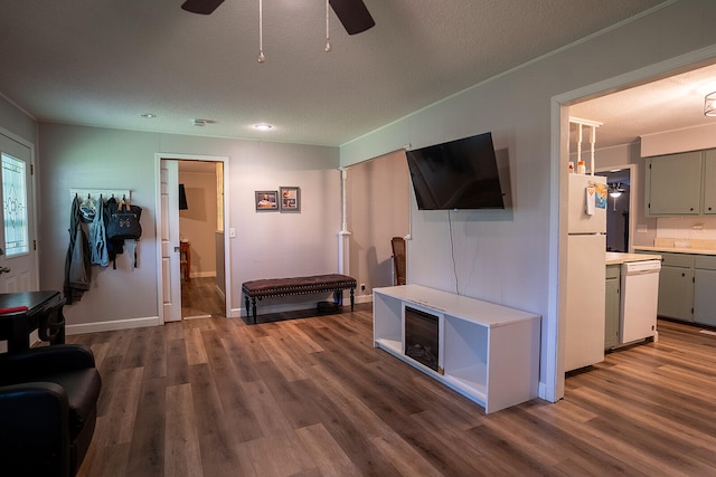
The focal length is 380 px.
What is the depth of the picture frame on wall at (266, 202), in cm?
531.6
